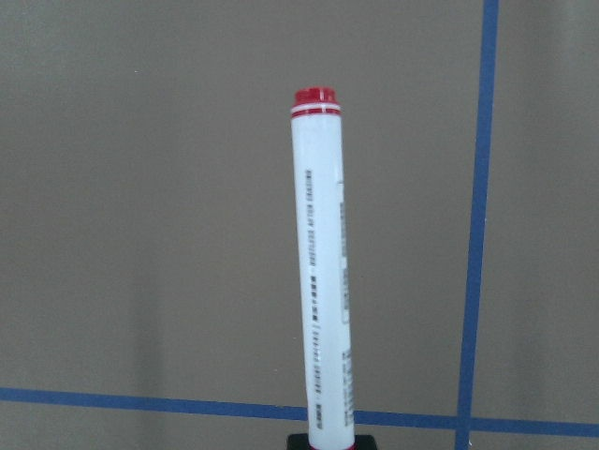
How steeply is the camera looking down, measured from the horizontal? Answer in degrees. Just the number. 87
